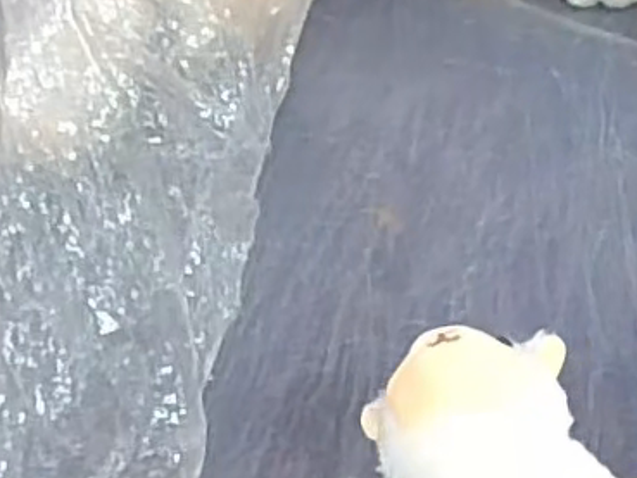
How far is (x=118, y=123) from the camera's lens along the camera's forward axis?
326 millimetres

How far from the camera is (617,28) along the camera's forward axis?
50.2 centimetres

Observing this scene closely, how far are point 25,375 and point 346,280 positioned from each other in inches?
5.58

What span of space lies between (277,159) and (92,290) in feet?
0.522

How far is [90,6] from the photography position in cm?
32.5

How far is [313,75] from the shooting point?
50.0cm

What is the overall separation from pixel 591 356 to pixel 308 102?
19.2 cm

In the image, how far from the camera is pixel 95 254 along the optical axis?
1.068 ft

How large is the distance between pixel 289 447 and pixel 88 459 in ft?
0.259

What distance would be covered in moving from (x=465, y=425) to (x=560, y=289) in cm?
15.2

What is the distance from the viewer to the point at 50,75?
322 mm

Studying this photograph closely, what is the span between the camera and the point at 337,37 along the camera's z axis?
51.5cm

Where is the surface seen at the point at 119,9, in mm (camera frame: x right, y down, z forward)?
(-62, -75, 329)

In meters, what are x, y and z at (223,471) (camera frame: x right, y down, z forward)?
(-0.033, 0.086, 0.372)

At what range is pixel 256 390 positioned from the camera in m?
0.392

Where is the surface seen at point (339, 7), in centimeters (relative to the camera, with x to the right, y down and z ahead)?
(1.3, -12.5, 52.7)

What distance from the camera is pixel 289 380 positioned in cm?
39.4
